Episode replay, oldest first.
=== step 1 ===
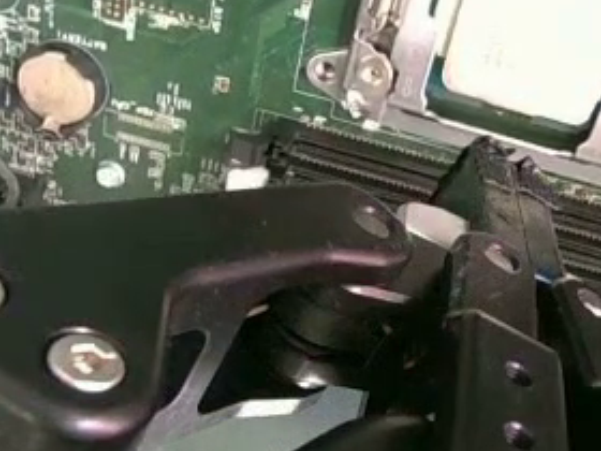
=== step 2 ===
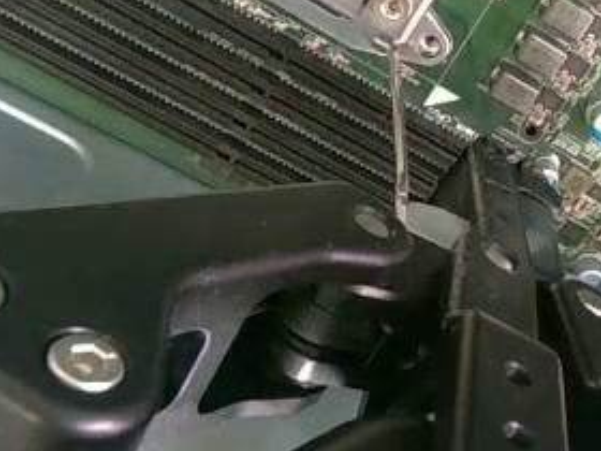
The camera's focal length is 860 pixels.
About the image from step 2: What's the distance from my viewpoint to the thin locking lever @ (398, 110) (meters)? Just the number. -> 0.203
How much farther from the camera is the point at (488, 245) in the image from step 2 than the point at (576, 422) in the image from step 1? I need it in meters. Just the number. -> 0.021
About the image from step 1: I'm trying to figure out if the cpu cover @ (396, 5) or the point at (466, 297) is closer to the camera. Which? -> point at (466, 297)
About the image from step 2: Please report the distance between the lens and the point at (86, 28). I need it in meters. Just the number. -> 0.207
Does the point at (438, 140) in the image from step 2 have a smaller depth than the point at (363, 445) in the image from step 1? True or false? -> False.
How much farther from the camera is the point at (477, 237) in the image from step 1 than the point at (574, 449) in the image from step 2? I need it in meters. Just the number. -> 0.024
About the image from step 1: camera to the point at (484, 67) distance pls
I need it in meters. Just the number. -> 0.201
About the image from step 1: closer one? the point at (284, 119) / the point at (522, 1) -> point at (522, 1)
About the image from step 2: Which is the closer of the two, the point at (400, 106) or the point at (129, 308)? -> point at (129, 308)
